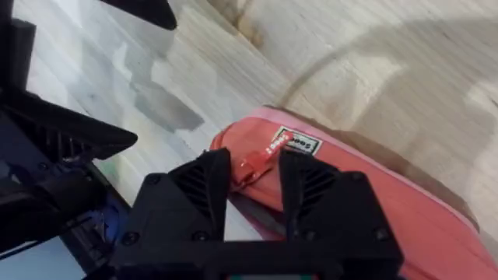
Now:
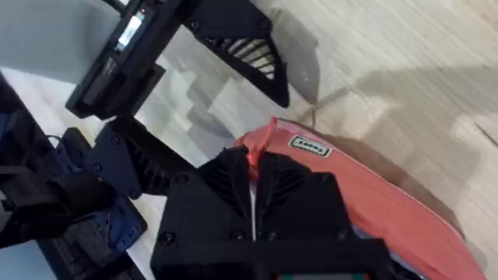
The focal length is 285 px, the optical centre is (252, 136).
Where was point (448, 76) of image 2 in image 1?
[457, 44]
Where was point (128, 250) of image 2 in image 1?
hidden
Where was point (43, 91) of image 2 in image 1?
hidden
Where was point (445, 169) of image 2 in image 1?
[455, 153]
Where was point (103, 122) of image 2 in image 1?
hidden
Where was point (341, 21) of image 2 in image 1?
out of view
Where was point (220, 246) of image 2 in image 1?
on the gripper
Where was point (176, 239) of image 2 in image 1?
on the gripper
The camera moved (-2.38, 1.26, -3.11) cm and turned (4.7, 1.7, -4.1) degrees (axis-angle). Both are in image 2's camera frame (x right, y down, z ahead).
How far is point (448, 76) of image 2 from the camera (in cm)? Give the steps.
In image 1: (457, 44)
Lens distortion: small
Without the rotation = (457, 44) rotated by (-4.7, -1.7, 4.1) degrees = (445, 85)
Disparity in y = 85 − 76 = 9 px, too small to triangulate
Estimated depth ≈ 24.1 cm
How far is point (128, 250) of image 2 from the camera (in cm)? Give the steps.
In image 1: hidden, so can't triangulate
Estimated depth ≈ 44.8 cm
